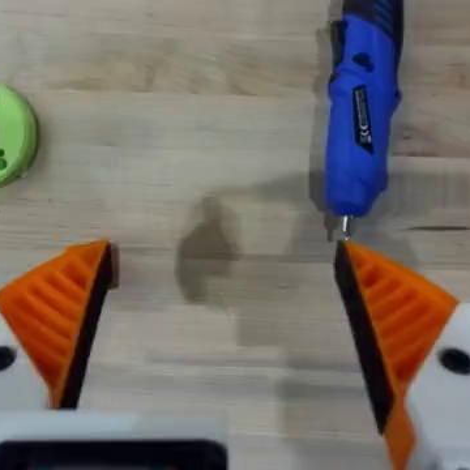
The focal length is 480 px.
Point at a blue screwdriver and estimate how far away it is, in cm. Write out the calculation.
Position in the image: (367, 33)
Edge pixels: (330, 116), (389, 119)
Size in the image = sqrt((389 - 330)^2 + (119 - 116)^2) = 59 px
Physical size: about 4.3 cm
Depth = focal length * physical size / size in the image = 480 * 4.3 / 59 = 35.0 cm
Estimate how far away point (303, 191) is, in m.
0.401
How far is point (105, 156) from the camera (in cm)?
40.5
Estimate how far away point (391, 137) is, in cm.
39.7
